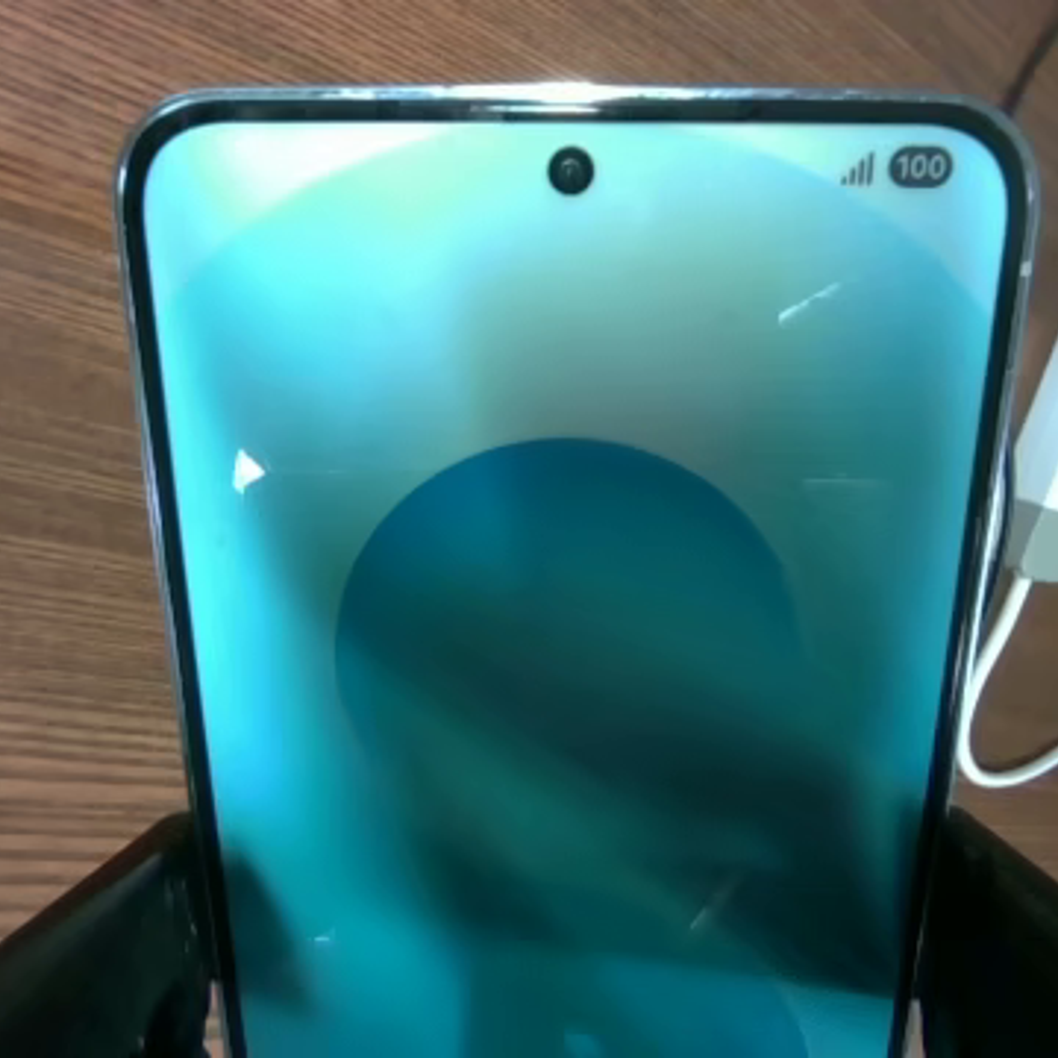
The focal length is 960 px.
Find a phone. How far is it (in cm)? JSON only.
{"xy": [574, 333], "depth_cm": 7.8}
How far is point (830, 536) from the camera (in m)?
0.082
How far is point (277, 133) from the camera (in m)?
0.074
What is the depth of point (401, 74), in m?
0.250
